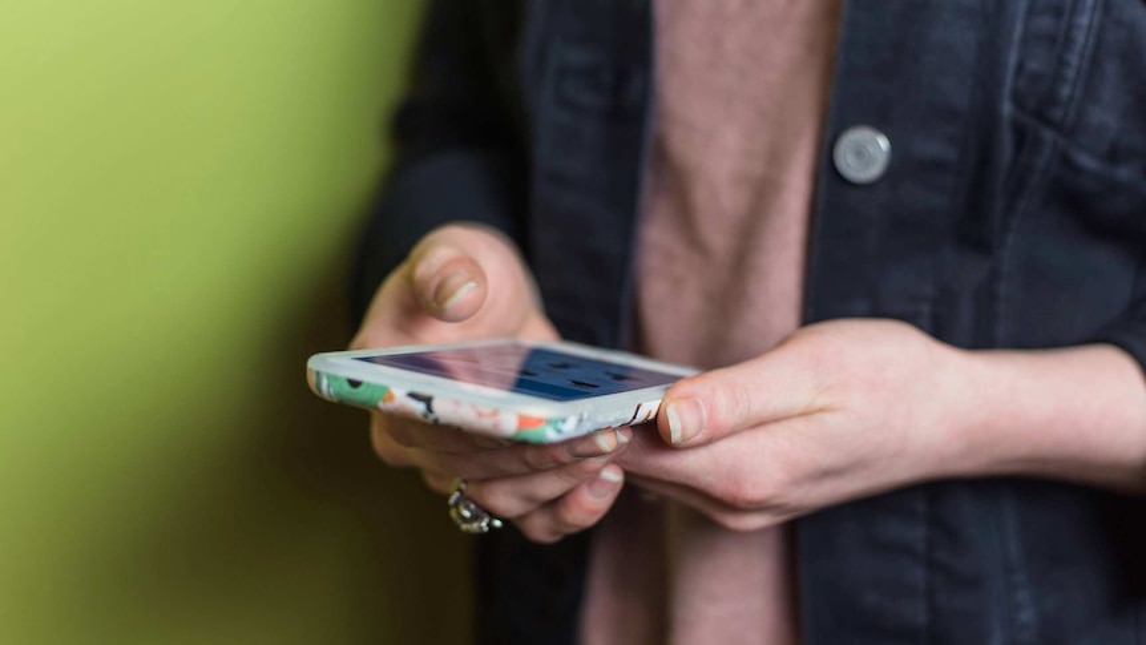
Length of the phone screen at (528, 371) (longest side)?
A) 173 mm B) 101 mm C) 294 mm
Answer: B
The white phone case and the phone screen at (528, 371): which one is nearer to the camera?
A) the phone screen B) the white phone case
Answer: B
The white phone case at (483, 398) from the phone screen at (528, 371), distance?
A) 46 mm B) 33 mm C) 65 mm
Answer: C
